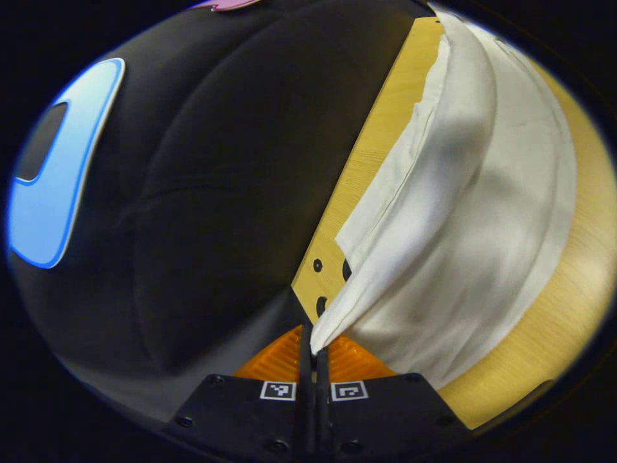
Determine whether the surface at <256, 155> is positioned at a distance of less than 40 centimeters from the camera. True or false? True
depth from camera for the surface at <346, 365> 7.9 centimeters
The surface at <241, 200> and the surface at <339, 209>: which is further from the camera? The surface at <339, 209>
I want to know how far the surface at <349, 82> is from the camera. 23.0 centimeters
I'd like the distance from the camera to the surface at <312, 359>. 8.9 centimeters
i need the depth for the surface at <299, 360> 8.5 centimeters
